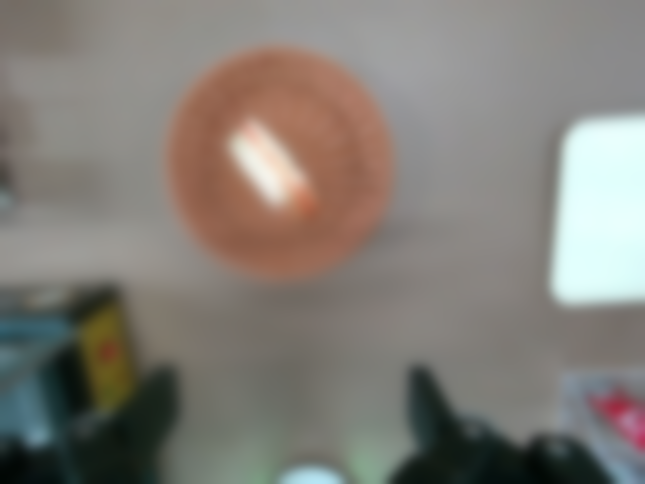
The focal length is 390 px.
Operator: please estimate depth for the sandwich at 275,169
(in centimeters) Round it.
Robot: about 44cm
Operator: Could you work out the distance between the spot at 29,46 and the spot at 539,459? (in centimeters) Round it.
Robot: about 70cm
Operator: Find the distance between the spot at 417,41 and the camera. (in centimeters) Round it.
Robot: about 51cm
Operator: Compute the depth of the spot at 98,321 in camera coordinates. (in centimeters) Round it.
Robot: about 56cm
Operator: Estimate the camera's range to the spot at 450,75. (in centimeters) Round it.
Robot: about 52cm
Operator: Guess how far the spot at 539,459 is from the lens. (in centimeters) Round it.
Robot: about 9cm
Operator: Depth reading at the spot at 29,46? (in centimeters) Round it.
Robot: about 52cm
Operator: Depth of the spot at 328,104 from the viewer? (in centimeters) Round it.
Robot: about 52cm
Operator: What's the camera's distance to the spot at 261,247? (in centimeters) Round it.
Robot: about 56cm
